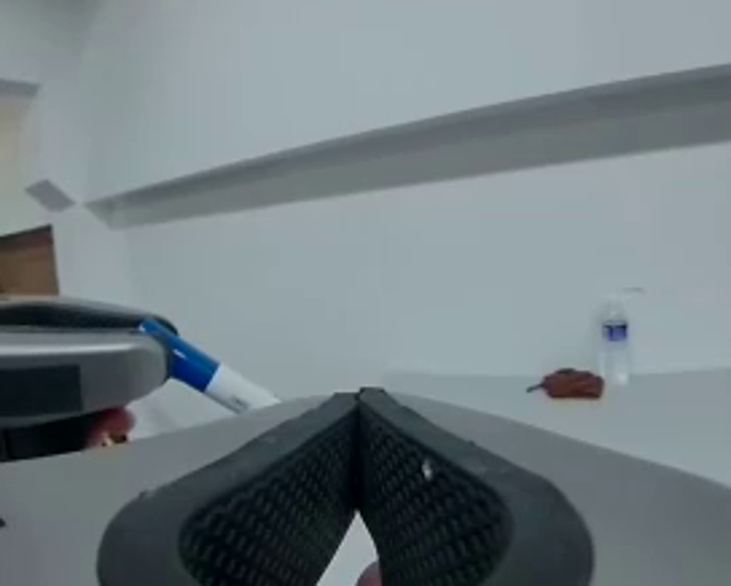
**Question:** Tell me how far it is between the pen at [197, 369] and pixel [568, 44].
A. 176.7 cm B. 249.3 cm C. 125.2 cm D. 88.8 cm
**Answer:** D

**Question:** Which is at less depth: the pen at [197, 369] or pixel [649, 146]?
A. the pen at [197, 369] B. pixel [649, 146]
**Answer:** A

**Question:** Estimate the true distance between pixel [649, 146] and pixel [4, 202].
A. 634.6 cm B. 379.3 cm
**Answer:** B

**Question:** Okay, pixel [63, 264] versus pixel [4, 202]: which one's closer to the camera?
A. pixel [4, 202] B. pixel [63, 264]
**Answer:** B

